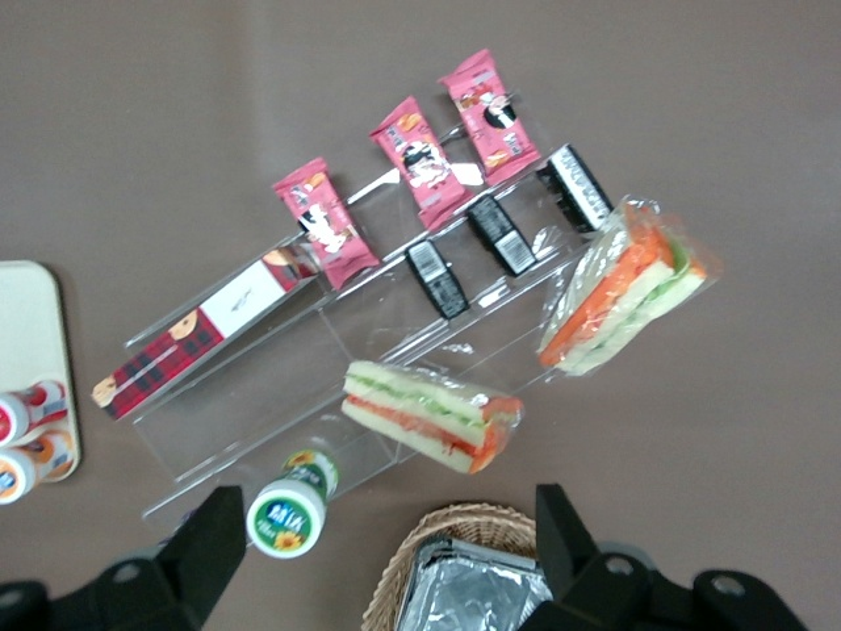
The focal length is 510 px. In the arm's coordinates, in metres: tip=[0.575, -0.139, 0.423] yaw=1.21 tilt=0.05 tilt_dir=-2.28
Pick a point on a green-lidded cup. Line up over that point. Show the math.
Green-lidded cup: at (285, 519)
Going straight down, the gripper lands at: (436, 320)
Gap right in the image ≈ -0.106 m
Gap up in the image ≈ -0.118 m
Image right, in the arm's axes = (cos(yaw), sin(yaw)) = (cos(1.21), sin(1.21)) = (0.353, 0.936)
Image up, in the arm's axes = (-sin(yaw), cos(yaw)) = (-0.936, 0.353)
Move = gap right × image right + gap up × image up = -0.106 × (0.353, 0.936) + (-0.118) × (-0.936, 0.353) = (0.073, -0.141) m
Goal = tip + move = (0.575, -0.139) + (0.073, -0.141) = (0.648, -0.280) m
Length of the move = √(0.073² + (-0.141)²) = 0.159 m
Lined up before moving (within 0.02 m)? 0.159 ≥ 0.02, so no
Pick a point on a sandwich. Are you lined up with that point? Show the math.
Sandwich: at (618, 296)
Going straight down, the gripper lands at: (436, 320)
Gap right in the image ≈ 0.133 m
Gap up in the image ≈ 0.042 m
Image right, in the arm's axes = (cos(yaw), sin(yaw)) = (cos(1.21), sin(1.21)) = (0.353, 0.936)
Image up, in the arm's axes = (-sin(yaw), cos(yaw)) = (-0.936, 0.353)
Move = gap right × image right + gap up × image up = 0.133 × (0.353, 0.936) + 0.042 × (-0.936, 0.353) = (0.008, 0.139) m
Goal = tip + move = (0.575, -0.139) + (0.008, 0.139) = (0.583, 0.000) m
Length of the move = √(0.008² + 0.139²) = 0.139 m
Lined up (within 0.02 m)? 0.139 ≥ 0.02, so no
